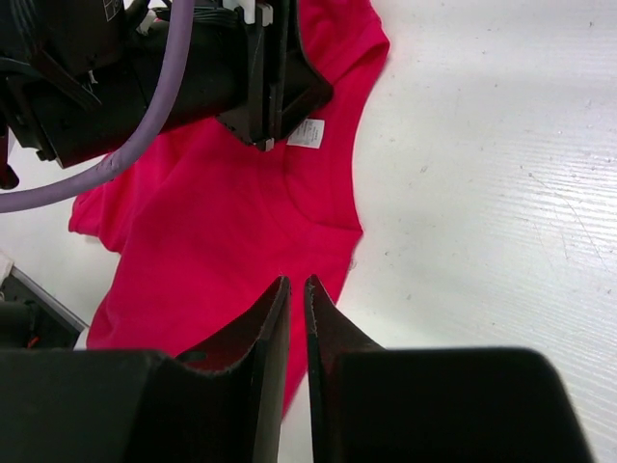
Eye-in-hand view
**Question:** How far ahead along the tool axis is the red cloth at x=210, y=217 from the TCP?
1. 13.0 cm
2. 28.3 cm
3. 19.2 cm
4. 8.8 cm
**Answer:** 1.

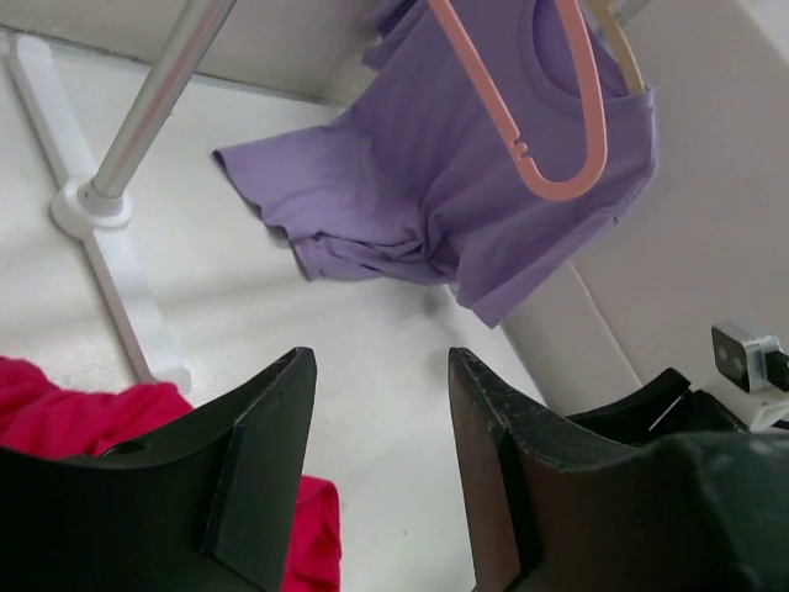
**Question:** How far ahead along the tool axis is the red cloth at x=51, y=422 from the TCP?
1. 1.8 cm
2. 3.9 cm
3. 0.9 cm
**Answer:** 2.

